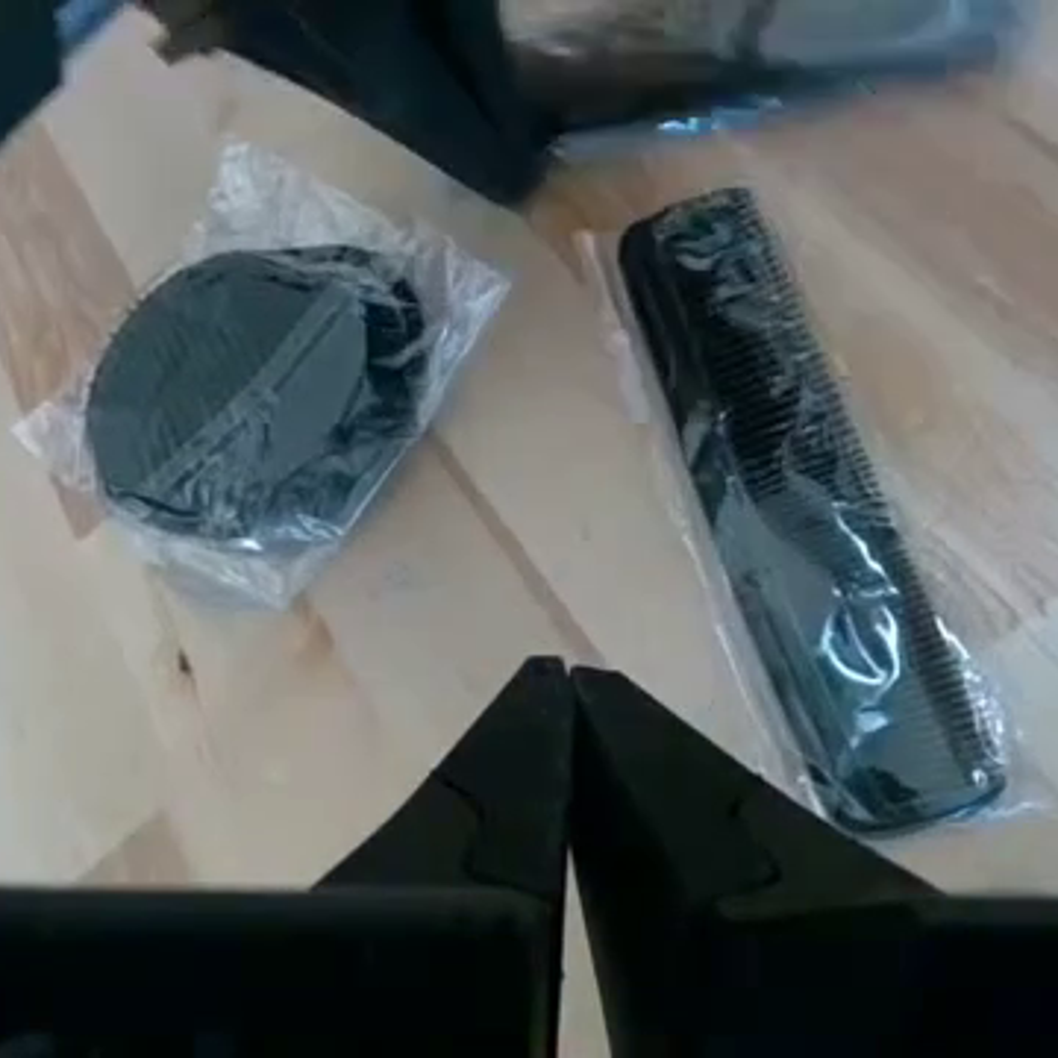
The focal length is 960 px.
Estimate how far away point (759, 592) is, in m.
0.17
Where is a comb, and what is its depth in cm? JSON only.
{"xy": [871, 674], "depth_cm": 15.7}
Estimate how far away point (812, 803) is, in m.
0.15
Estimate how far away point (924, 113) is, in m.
0.19
